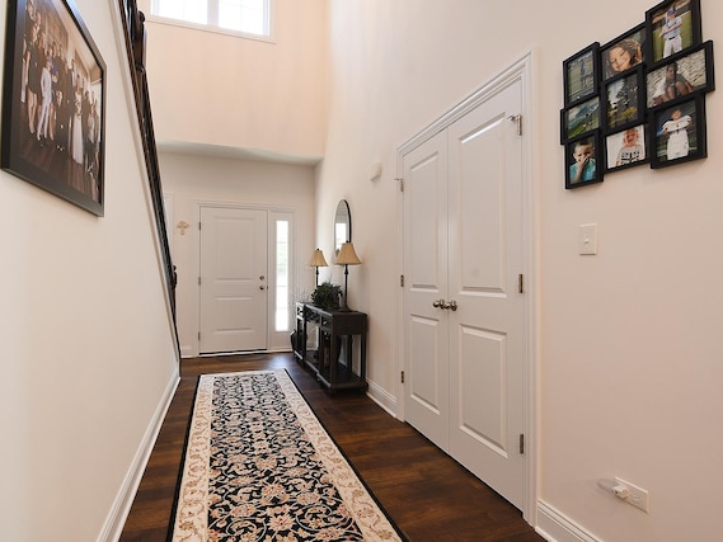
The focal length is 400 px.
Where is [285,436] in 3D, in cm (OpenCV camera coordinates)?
(-51, 111, 269)

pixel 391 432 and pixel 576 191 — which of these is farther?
pixel 391 432

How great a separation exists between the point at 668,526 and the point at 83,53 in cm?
251

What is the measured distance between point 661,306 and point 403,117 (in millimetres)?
2234

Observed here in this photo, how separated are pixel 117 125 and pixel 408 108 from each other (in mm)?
1923

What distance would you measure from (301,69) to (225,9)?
116 cm

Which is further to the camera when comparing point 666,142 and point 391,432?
point 391,432

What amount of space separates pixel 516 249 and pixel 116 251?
187cm

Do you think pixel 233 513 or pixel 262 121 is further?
pixel 262 121

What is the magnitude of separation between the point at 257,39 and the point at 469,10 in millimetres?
3565

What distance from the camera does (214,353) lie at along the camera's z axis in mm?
5239

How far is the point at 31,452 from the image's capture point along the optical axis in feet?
3.33

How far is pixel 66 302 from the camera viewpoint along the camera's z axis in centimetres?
125

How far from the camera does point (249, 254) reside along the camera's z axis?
5.41 meters

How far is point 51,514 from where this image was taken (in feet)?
3.63

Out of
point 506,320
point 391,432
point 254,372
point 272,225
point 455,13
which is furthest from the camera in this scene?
point 272,225

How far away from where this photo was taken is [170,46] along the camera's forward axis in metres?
4.57

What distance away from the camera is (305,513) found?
1.84m

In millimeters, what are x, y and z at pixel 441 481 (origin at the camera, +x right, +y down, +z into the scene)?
(422, 1119, 2155)

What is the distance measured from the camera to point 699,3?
1214 millimetres

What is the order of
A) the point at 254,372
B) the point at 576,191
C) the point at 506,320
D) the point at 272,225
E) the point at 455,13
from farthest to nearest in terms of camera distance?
1. the point at 272,225
2. the point at 254,372
3. the point at 455,13
4. the point at 506,320
5. the point at 576,191

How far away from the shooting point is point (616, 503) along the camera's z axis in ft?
4.81

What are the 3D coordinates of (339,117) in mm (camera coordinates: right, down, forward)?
(-251, -1753, 4592)
